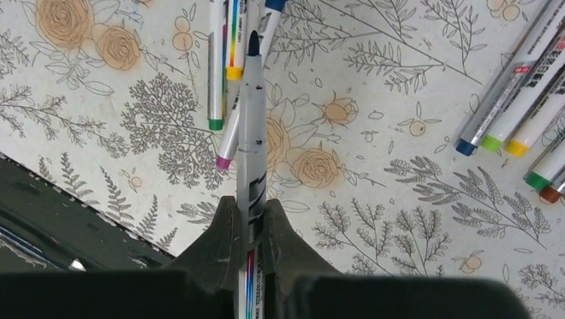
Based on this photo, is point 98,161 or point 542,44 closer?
point 542,44

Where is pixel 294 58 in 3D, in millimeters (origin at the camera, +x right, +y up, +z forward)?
(6, 60, 220)

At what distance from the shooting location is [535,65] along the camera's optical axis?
0.678ft

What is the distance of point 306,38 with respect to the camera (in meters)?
0.216

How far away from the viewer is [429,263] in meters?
0.252

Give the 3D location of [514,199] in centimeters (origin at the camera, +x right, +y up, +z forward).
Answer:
(14.0, -2.5, 23.4)

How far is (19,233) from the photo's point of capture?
272 mm

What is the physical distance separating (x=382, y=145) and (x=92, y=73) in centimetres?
19.1

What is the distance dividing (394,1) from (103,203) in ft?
0.759

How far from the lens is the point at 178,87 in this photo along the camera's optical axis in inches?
9.08

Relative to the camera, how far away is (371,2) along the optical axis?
0.682ft

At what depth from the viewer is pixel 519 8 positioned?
0.203 meters

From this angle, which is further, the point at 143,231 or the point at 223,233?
the point at 143,231

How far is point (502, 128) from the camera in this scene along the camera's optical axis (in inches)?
8.37

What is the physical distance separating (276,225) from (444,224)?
17.2 centimetres

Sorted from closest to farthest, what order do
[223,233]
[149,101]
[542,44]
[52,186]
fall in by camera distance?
[223,233]
[542,44]
[149,101]
[52,186]

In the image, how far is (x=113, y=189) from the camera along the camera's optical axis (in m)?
0.256

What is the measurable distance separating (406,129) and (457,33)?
5.9 cm

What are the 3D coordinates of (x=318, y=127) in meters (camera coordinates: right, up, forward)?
(0.022, 0.020, 0.231)

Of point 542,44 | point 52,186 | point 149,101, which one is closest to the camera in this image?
point 542,44

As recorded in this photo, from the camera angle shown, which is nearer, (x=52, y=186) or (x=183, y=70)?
(x=183, y=70)

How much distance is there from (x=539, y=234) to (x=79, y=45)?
0.314 meters

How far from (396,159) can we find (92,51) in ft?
0.669
